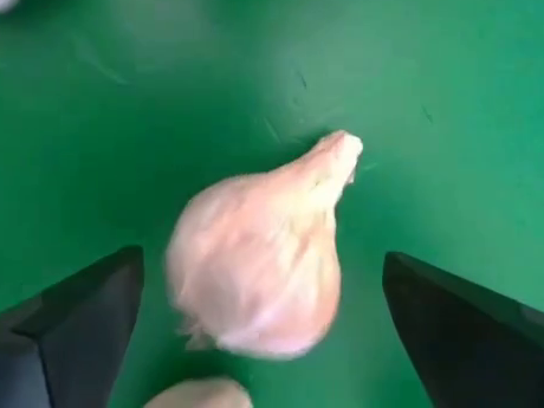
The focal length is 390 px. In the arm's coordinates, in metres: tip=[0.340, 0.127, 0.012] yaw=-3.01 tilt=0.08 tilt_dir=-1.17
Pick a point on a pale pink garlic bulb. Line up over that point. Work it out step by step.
Pale pink garlic bulb: pixel (259, 277)
Spot straight below the gripper: (269, 263)
Offset right in the image ≈ -0.004 m
Offset up in the image ≈ 0.009 m, ignoring height (the point only appears below the landing spot because of the viewpoint)
Image right, in the arm's axes = (cos(yaw), sin(yaw)) = (cos(-3.01), sin(-3.01)) = (-0.991, -0.131)
Image up, in the arm's axes = (-sin(yaw), cos(yaw)) = (0.131, -0.991)
Move = offset right × image right + offset up × image up = -0.004 × (-0.991, -0.131) + 0.009 × (0.131, -0.991) = (0.005, -0.008) m
New position = tip + move = (0.340, 0.127) + (0.005, -0.008) = (0.345, 0.119) m
Distance to move = √(0.005² + (-0.008)²) = 0.009 m
Lined up to begin with (within 0.02 m)? 0.009 < 0.02, so yes
